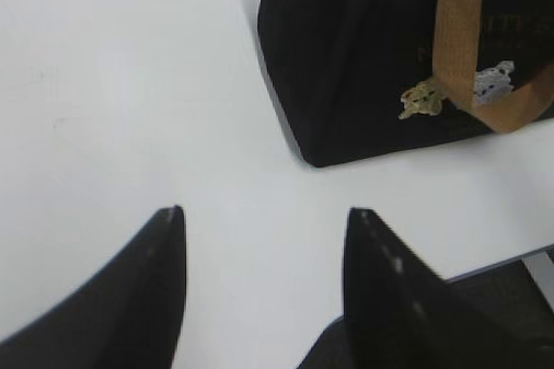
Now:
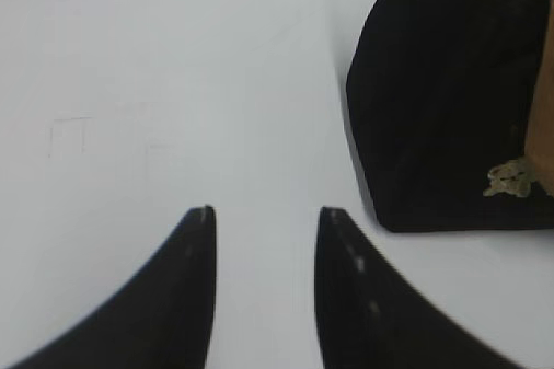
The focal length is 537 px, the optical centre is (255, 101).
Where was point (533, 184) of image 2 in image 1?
[444, 101]
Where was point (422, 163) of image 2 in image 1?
[338, 97]
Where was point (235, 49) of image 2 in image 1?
[137, 4]
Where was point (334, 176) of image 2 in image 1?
[256, 122]
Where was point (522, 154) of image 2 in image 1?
[431, 75]
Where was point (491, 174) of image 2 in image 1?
[403, 98]
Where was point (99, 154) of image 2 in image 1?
[2, 137]
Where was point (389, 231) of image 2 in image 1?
[315, 167]
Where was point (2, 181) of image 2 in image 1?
out of view
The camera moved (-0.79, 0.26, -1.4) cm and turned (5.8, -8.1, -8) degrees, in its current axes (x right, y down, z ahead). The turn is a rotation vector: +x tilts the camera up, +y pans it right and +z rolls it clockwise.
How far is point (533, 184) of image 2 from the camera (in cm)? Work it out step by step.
Match in image 1: (444, 101)
Lens distortion: small
Without the rotation = (444, 101) rotated by (-5.8, 8.1, 8) degrees = (530, 191)
Parallax in y = 191 - 184 = 7 px, too small to triangulate
Estimated depth ≈ 35.3 cm
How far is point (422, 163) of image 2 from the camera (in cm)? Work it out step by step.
Match in image 1: (338, 97)
Lens distortion: small
Without the rotation = (338, 97) rotated by (-5.8, 8.1, 8) degrees = (414, 170)
Parallax in x = 414 - 422 = -8 px, too small to triangulate
Estimated depth ≈ 35.0 cm
